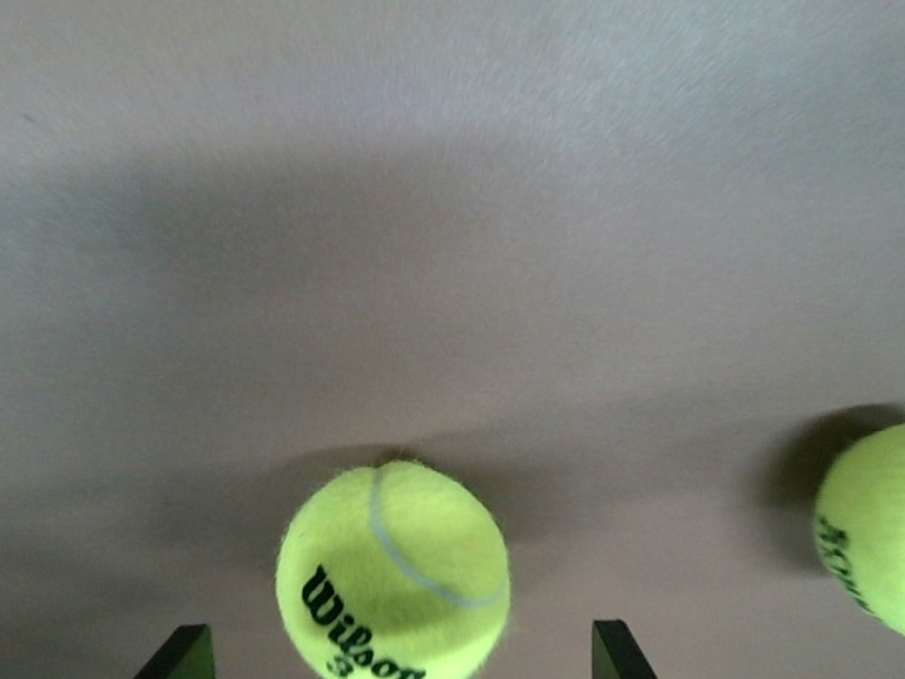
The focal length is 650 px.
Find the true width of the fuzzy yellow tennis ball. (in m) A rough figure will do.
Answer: 0.07 m
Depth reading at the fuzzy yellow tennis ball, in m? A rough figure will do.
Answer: 0.16 m
